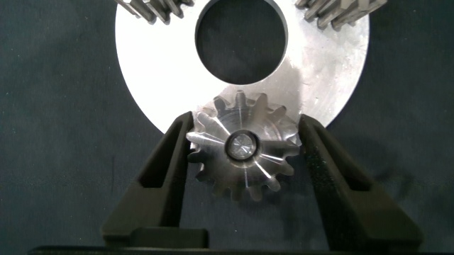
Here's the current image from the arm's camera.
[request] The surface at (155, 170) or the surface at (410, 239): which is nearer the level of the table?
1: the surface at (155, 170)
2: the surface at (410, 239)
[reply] 1
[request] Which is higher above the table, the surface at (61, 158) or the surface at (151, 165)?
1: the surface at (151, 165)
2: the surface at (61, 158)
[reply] 1
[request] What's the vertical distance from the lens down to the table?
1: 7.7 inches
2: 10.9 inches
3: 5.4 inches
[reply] 3
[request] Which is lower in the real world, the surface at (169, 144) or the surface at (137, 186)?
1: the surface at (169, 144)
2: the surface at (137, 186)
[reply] 1
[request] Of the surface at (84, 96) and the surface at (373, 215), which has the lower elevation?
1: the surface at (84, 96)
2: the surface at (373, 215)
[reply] 1
